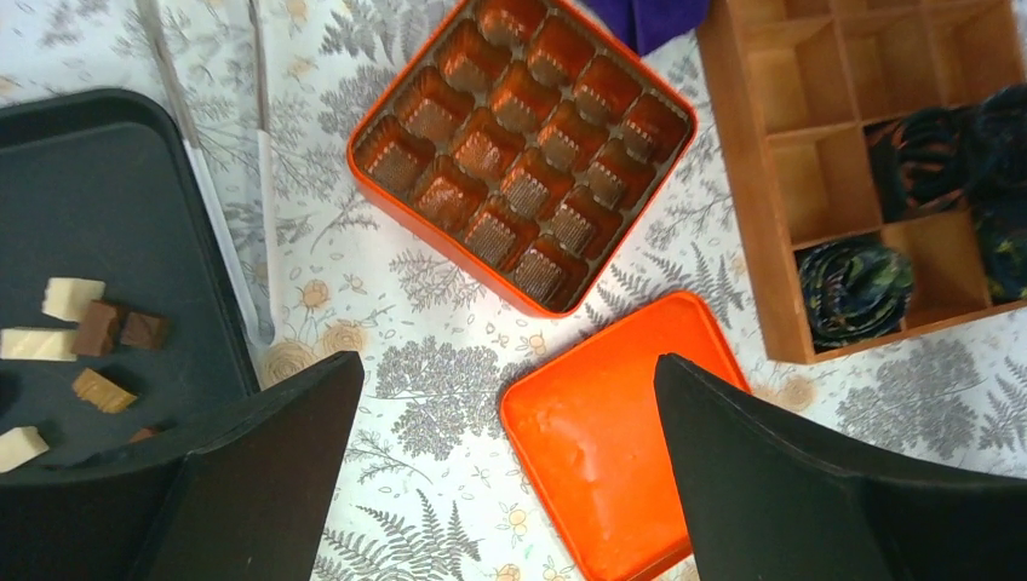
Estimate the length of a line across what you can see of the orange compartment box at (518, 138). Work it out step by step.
Actual size ≈ 18.1 cm
Opposite edges: (413, 61), (634, 222)
Size in pixels = √((634 - 413)² + (222 - 61)²) = 273 px
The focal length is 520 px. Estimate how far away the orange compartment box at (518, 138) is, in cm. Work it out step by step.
Distance = focal length · actual size / size in pixels = 520 · 18.1 / 273 = 34.5 cm
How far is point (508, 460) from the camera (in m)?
0.389
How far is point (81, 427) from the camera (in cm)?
33.7
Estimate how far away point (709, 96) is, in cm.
43.1
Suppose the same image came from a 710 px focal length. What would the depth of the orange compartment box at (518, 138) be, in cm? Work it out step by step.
Distance = focal length · actual size / size in pixels = 710 · 18.1 / 273 = 47.1 cm
